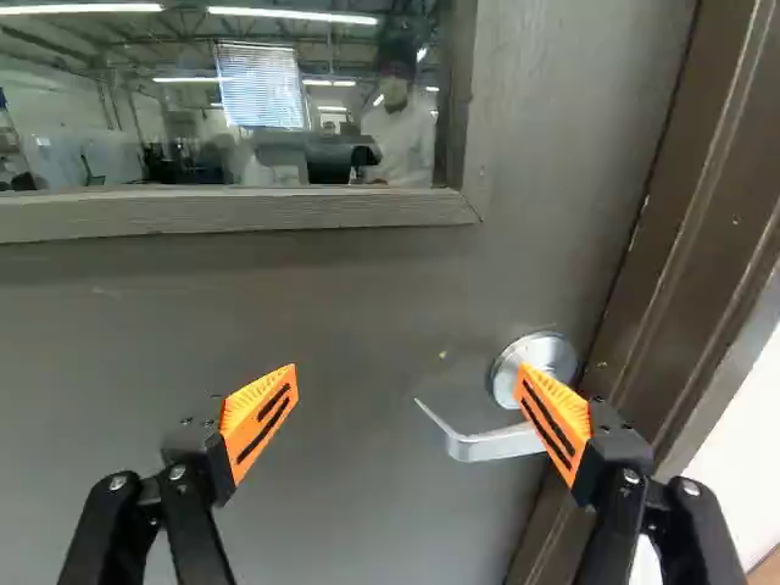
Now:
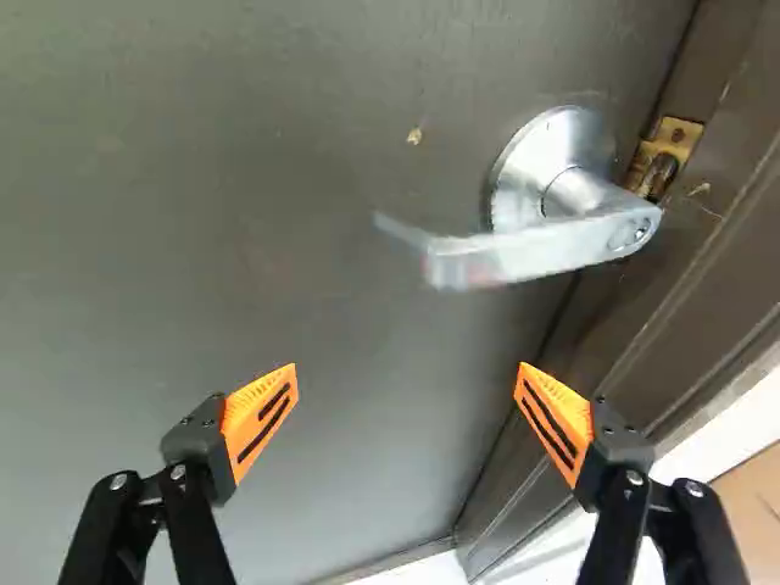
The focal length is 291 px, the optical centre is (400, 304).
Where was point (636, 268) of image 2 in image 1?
hidden
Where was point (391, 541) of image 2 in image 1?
out of view
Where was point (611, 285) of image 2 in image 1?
hidden
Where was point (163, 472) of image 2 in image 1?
on the gripper
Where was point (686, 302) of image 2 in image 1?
hidden
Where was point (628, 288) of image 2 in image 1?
hidden
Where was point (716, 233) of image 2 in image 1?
[615, 391]
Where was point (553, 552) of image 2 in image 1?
out of view
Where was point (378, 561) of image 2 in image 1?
out of view
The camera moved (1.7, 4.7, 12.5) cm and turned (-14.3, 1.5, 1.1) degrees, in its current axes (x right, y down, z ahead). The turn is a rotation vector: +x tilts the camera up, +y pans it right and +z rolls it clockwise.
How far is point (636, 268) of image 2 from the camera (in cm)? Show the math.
Same point in image 1: hidden, so can't triangulate
Depth by eye ≈ 19.9 cm
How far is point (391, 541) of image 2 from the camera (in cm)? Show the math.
Same point in image 1: out of view, so can't triangulate
Depth by eye ≈ 60.5 cm
